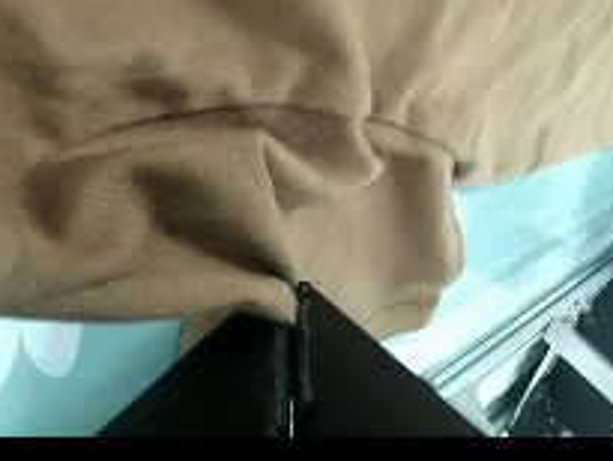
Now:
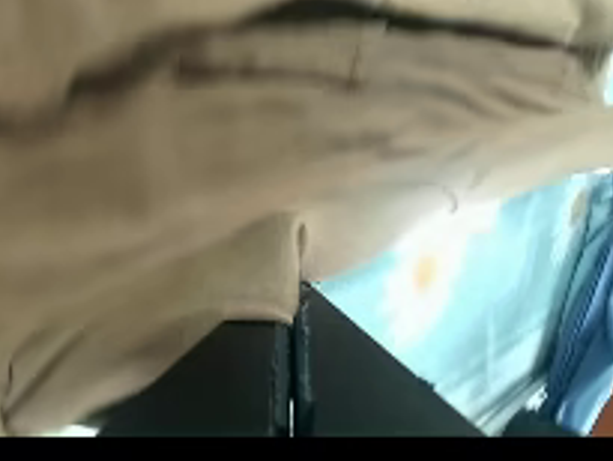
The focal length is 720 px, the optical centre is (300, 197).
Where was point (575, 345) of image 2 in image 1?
out of view
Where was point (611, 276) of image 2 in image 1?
out of view
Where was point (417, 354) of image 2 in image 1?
[550, 183]
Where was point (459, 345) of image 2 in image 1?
[587, 184]
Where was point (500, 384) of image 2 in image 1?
[603, 242]
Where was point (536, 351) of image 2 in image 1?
out of view
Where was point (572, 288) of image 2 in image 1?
out of view
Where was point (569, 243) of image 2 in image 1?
out of view
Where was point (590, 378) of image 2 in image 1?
out of view
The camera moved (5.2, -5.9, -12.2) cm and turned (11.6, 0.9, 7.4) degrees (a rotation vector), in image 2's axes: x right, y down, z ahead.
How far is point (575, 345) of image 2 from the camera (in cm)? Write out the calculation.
Match in image 1: out of view, so can't triangulate
Depth by eye ≈ 75.5 cm
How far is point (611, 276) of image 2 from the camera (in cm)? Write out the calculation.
Match in image 1: out of view, so can't triangulate
Depth by eye ≈ 75.4 cm
